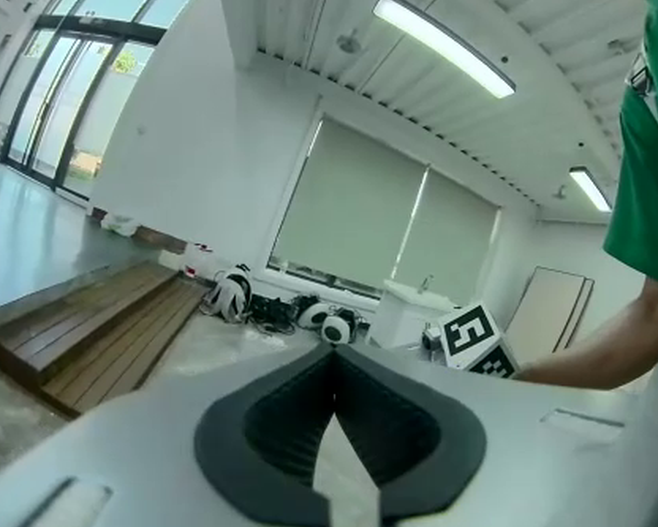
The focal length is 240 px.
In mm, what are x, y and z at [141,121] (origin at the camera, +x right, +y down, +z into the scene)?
(-2270, -1617, 2098)

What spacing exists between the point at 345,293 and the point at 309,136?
6.797 feet

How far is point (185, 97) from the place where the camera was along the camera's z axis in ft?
7.087

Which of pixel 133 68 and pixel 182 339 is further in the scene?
pixel 133 68

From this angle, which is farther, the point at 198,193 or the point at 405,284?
the point at 405,284

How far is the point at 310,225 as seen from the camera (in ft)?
9.779

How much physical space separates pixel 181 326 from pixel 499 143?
3867mm

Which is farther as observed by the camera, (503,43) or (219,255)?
(219,255)

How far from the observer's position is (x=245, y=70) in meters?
2.231

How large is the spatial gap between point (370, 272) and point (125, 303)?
277.4 centimetres

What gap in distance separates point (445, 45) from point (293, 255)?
264.4 cm

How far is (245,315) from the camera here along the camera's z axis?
2166mm

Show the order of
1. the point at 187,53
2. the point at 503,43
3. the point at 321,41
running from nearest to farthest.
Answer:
the point at 503,43, the point at 321,41, the point at 187,53

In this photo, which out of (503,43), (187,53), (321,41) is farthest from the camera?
(187,53)

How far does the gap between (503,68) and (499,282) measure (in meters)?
3.439

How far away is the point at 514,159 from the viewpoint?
252.3cm

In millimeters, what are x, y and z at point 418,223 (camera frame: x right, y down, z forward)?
(1302, -556, 3304)

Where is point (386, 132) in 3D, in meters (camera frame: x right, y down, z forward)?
(0.769, -1.720, 2.794)

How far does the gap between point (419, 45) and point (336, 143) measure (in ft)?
5.158

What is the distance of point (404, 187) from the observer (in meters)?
3.157

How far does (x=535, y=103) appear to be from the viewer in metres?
1.446

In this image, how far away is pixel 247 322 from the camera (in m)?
2.254

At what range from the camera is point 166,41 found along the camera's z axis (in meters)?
1.884
